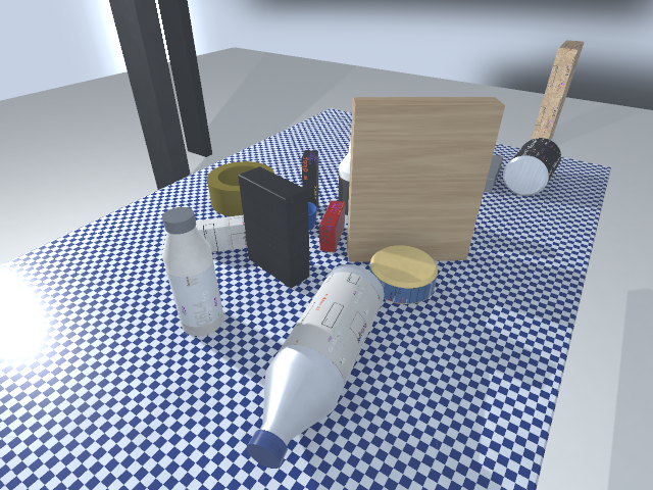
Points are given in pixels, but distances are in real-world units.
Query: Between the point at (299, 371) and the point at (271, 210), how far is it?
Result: 21cm.
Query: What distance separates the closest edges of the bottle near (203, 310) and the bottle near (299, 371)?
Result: 10cm.
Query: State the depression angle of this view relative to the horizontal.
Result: 36°.
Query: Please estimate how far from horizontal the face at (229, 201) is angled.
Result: 90°.
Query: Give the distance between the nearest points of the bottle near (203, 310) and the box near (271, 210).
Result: 9cm.
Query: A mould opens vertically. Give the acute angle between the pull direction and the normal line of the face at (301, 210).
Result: 90°.
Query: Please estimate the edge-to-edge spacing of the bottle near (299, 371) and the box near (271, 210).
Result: 5cm.
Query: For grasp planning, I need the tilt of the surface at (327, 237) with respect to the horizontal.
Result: 90°.
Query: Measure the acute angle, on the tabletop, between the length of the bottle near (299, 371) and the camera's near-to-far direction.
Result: 23°.
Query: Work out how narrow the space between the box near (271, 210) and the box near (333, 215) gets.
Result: 5cm.
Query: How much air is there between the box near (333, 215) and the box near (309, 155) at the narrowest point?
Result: 4cm.
